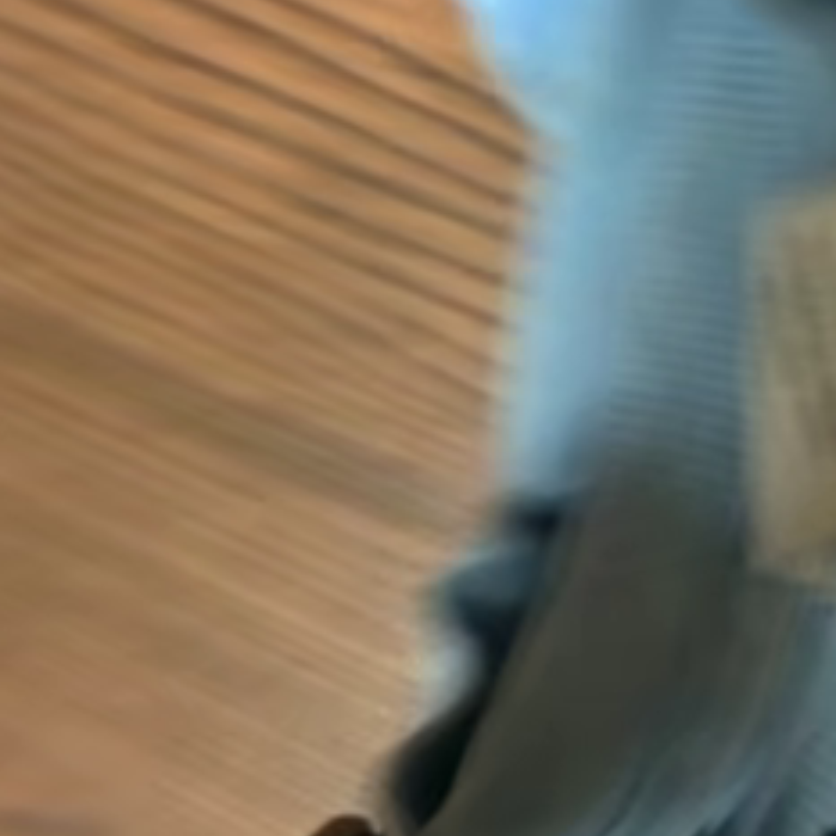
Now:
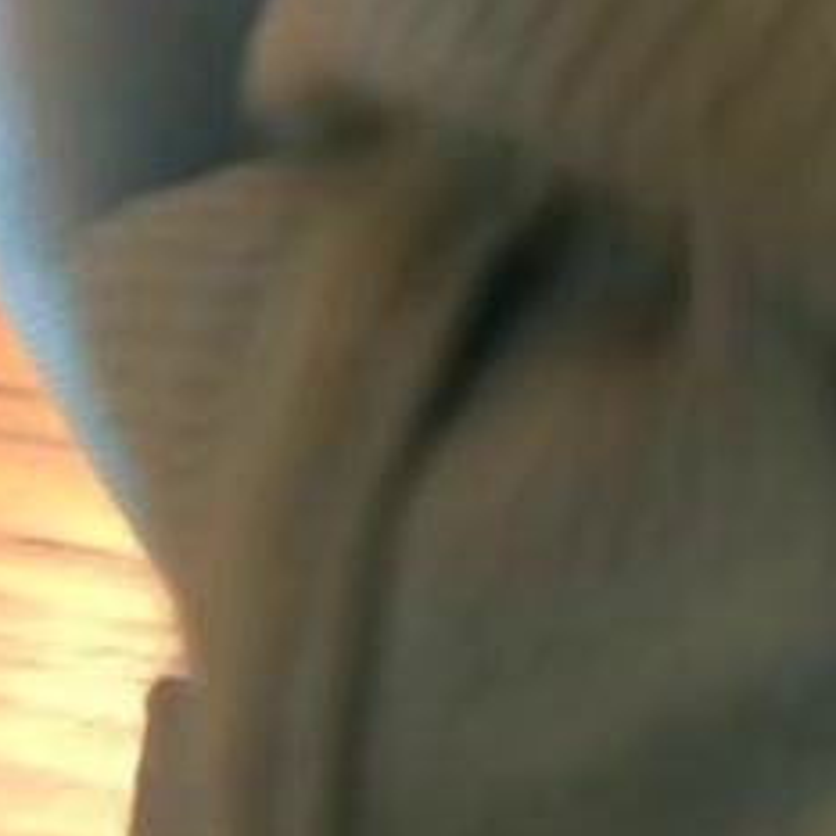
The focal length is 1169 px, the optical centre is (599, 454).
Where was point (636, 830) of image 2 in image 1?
moved
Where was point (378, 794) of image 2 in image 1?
moved
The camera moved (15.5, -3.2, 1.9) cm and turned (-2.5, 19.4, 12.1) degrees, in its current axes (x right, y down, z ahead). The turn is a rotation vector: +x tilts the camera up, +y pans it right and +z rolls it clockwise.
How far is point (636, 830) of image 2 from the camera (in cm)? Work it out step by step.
In image 1: it moved, so can't triangulate
Depth by eye: about 9.0 cm
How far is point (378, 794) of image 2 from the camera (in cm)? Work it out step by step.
In image 1: it moved, so can't triangulate
Depth by eye: about 9.3 cm
